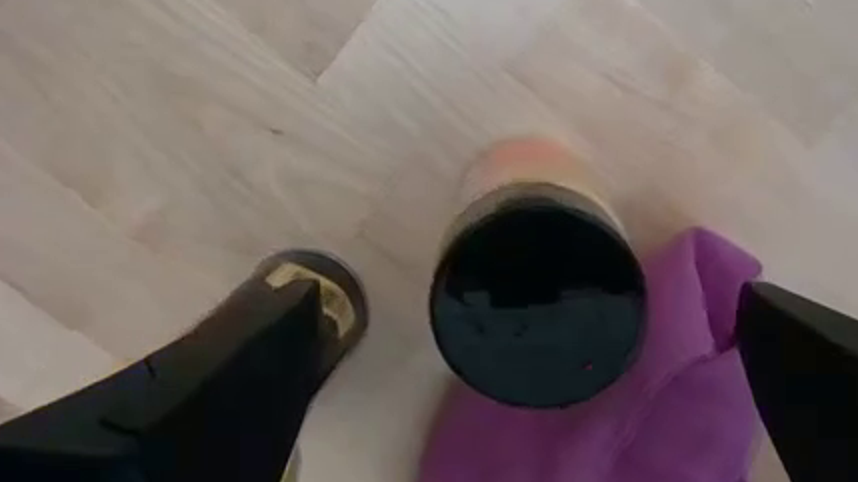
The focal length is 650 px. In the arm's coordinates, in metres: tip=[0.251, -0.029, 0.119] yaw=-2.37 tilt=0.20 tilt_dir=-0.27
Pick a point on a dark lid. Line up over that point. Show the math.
Dark lid: at (537, 303)
Spot straight below the gripper: (533, 272)
Gap right in the image ~ 0.001 m
Gap up in the image ~ -0.006 m
Image right, in the arm's axes = (cos(yaw), sin(yaw)) = (cos(-2.37), sin(-2.37)) = (-0.717, -0.697)
Image up, in the arm's axes = (-sin(yaw), cos(yaw)) = (0.697, -0.717)
Move = gap right * image right + gap up * image up = 0.001 * (-0.717, -0.697) + (-0.006) * (0.697, -0.717) = (-0.005, 0.004) m
New position = tip + move = (0.251, -0.029) + (-0.005, 0.004) = (0.246, -0.025) m
Length of the move = sqrt((-0.005)**2 + 0.004**2) = 0.006 m
Lined up before the move (within 0.02 m)? 0.006 < 0.02, so yes
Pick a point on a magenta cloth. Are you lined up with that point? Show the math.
Magenta cloth: at (609, 473)
Spot straight below the gripper: (533, 272)
Gap right in the image ~ 0.024 m
Gap up in the image ~ -0.084 m
Image right, in the arm's axes = (cos(yaw), sin(yaw)) = (cos(-2.37), sin(-2.37)) = (-0.717, -0.697)
Image up, in the arm's axes = (-sin(yaw), cos(yaw)) = (0.697, -0.717)
Move = gap right * image right + gap up * image up = 0.024 * (-0.717, -0.697) + (-0.084) * (0.697, -0.717) = (-0.076, 0.044) m
New position = tip + move = (0.251, -0.029) + (-0.076, 0.044) = (0.175, 0.015) m
Length of the move = sqrt((-0.076)**2 + 0.044**2) = 0.088 m
Lined up (within 0.02 m)? 0.088 >= 0.02, so no
